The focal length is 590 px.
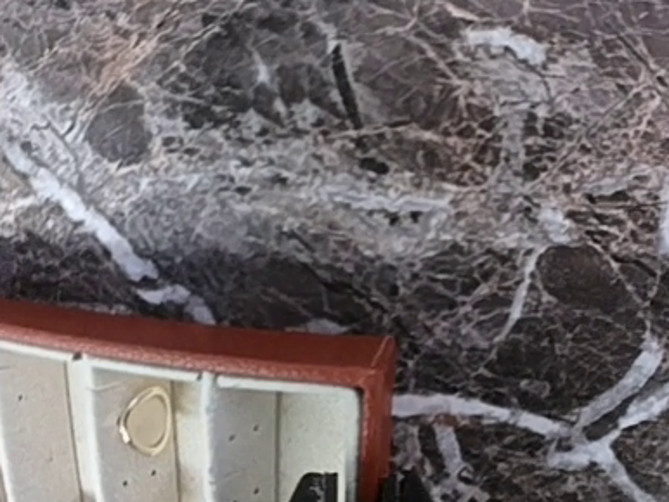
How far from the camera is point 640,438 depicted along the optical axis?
0.104 metres

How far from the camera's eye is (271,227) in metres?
0.114

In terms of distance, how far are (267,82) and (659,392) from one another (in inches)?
3.88

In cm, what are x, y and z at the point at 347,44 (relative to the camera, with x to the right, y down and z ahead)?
(0.2, -3.9, 10.9)

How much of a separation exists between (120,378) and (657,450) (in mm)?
105

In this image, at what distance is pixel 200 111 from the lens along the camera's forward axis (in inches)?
4.52

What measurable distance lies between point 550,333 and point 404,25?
65 mm

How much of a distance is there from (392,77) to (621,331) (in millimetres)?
65

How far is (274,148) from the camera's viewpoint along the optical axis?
11.3 cm

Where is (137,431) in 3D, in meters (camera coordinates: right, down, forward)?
(-0.038, 0.035, 0.107)

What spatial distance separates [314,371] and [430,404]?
3.1 centimetres

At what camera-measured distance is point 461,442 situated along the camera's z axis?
0.110 meters

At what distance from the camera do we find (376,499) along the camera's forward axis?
89 millimetres

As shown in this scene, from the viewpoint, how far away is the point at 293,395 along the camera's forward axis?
110 millimetres

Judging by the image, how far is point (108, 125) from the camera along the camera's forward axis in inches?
4.68

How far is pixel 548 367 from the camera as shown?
106 millimetres

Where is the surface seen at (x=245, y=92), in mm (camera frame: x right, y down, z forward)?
(-18, -31, 113)
